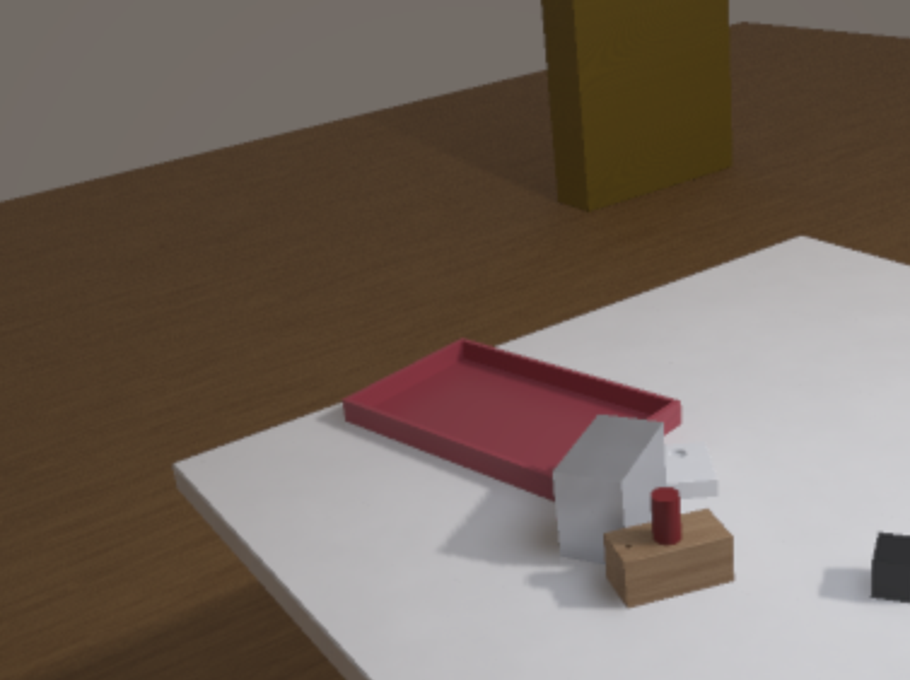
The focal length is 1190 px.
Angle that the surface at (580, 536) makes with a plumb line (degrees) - 0°
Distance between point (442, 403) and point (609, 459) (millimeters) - 315 mm
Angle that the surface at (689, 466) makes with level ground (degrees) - 3°
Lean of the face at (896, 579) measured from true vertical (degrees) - 0°
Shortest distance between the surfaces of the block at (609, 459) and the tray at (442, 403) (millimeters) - 16 mm
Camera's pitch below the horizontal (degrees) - 23°
